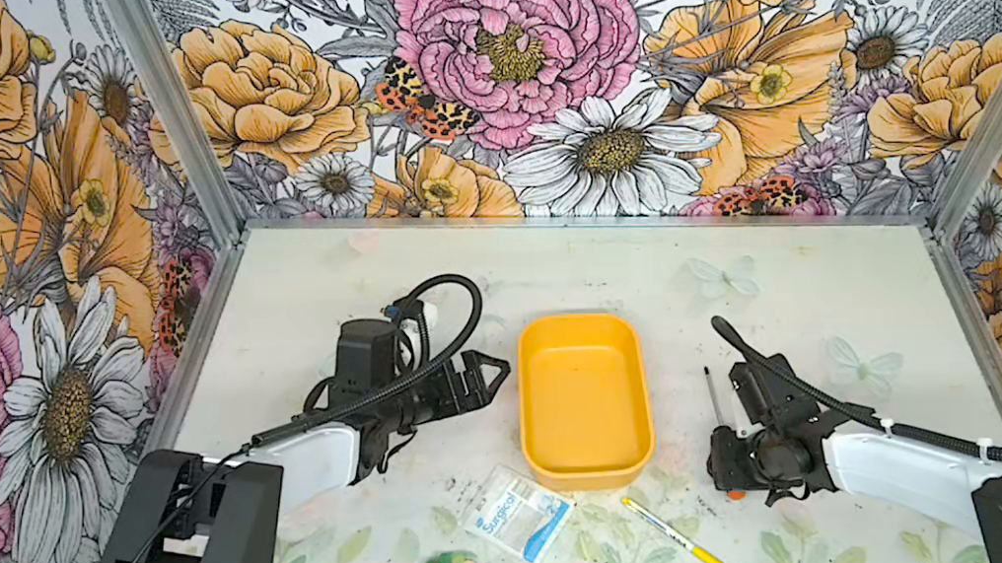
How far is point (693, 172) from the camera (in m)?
1.205
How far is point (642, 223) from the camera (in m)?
1.283
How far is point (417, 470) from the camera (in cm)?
95.9
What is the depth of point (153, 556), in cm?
47.7
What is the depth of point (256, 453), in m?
0.542
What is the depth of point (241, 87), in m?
1.081
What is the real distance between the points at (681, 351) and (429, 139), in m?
0.500
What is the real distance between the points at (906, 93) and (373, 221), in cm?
86.5
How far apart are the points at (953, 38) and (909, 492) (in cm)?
71.8
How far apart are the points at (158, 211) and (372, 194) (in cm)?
31.7
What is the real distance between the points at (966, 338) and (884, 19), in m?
0.481
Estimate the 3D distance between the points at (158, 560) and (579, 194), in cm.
88.5
